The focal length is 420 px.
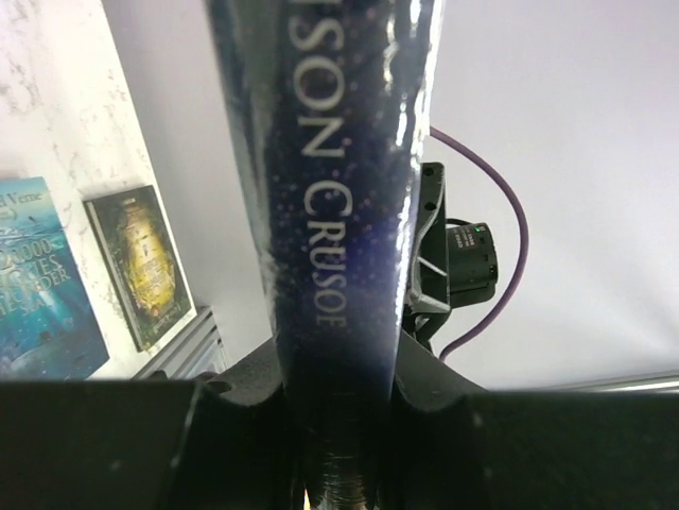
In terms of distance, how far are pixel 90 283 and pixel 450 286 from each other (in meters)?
0.433

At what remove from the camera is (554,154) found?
690mm

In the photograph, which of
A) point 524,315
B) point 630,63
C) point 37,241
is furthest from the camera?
point 524,315

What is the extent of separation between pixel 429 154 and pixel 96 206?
505 millimetres

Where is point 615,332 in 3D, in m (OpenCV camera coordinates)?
(0.512, 0.142, 0.778)

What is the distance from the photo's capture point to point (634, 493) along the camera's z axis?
2.9cm

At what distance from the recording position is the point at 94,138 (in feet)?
1.845

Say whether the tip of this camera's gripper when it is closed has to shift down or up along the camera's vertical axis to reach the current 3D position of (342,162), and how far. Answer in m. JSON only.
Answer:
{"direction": "up", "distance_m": 0.030}

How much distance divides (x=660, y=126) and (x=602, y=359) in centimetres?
43.0

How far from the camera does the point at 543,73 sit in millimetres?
656

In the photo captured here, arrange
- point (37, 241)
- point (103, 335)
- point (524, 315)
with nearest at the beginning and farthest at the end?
point (37, 241), point (103, 335), point (524, 315)

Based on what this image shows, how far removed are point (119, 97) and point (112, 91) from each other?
14mm

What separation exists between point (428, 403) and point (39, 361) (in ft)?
1.553

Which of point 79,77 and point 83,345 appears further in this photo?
point 79,77

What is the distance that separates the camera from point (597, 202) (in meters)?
0.709

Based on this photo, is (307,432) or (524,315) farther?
(524,315)

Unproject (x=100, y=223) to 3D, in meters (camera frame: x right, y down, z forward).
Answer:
(-0.315, -0.042, 0.528)

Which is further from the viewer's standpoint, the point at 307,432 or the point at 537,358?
the point at 537,358

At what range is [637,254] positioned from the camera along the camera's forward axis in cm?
73.2

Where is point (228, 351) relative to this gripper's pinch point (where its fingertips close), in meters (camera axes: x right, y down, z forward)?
(-0.234, 0.172, 0.686)

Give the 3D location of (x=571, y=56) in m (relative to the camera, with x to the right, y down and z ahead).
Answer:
(0.355, -0.314, 0.647)

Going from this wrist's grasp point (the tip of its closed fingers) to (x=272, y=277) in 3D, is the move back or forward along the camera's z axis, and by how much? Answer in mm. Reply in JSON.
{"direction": "back", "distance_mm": 86}

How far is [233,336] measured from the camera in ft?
2.707

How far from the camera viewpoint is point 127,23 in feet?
2.181

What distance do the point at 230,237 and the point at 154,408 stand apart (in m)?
0.758

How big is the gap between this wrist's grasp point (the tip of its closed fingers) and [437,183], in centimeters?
15.6

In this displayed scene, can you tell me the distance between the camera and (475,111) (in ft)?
2.220
